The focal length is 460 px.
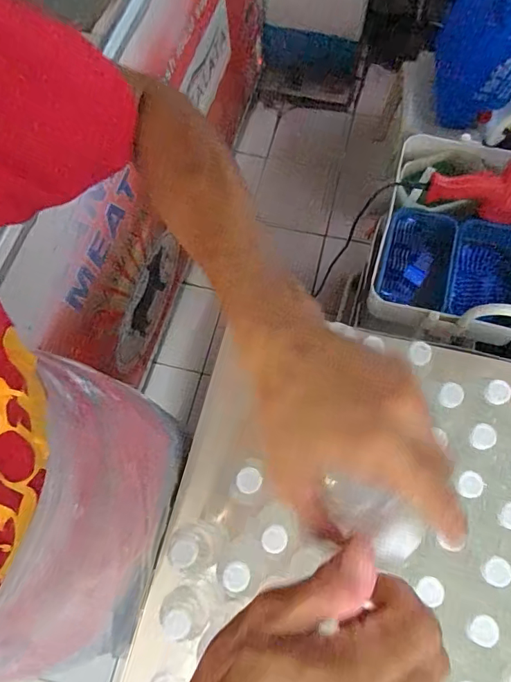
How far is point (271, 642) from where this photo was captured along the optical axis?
205mm

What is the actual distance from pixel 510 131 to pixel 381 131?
3.394 feet

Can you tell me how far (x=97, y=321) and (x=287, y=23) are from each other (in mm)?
1740

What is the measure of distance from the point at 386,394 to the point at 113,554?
39.8 cm

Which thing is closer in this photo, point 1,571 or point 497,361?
point 1,571

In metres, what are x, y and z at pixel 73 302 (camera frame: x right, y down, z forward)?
(-0.366, -0.084, 0.958)

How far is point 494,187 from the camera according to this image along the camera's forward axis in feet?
2.788

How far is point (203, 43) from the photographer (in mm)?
1346

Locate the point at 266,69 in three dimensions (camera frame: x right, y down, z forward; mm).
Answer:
(60, -1220, 1990)

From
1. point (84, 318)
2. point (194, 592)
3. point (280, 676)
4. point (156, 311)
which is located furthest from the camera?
point (156, 311)

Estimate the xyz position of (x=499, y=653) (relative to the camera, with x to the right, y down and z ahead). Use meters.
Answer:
(0.258, 0.324, 0.471)

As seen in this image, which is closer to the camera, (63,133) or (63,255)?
(63,133)

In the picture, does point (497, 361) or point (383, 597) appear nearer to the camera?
point (383, 597)

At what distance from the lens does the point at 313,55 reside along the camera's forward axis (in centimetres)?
193.3

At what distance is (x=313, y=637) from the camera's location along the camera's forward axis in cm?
20.0

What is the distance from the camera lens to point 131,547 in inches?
21.04

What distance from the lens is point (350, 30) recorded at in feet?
6.187

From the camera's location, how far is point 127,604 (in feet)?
1.988

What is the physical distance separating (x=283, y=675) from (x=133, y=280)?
3.613 feet

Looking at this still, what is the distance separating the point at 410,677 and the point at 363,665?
0.024 meters

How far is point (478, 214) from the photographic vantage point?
88.3 cm

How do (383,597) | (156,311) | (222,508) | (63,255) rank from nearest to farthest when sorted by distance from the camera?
(383,597), (222,508), (63,255), (156,311)

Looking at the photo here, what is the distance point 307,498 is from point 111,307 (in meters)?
0.956
